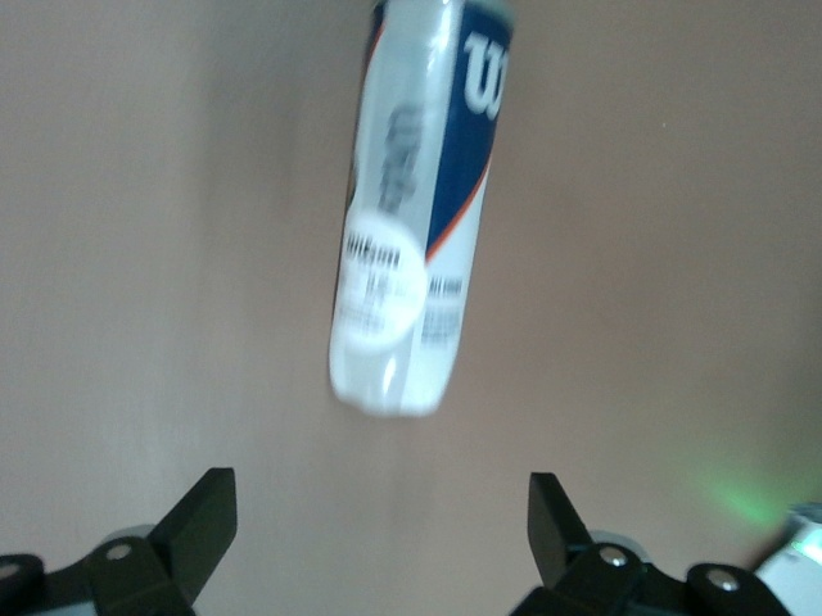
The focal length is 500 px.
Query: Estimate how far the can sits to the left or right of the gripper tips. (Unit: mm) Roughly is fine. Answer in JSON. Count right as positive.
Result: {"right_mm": 12}
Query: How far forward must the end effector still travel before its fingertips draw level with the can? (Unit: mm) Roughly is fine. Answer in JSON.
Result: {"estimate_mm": 92}
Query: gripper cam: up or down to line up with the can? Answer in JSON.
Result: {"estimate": "up"}
